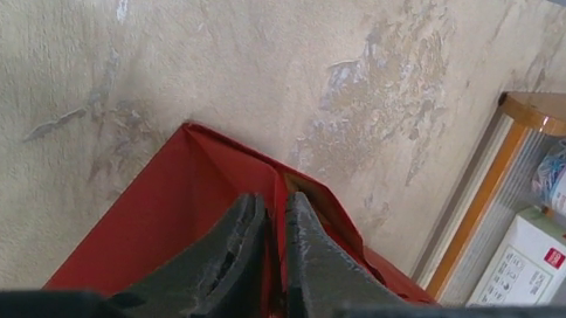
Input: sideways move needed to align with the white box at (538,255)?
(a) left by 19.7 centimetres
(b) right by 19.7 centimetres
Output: b
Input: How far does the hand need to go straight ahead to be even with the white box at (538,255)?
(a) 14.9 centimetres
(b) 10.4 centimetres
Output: b
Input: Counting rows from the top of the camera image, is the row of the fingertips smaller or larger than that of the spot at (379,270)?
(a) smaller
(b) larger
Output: a
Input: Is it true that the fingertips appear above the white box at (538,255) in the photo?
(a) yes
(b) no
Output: a
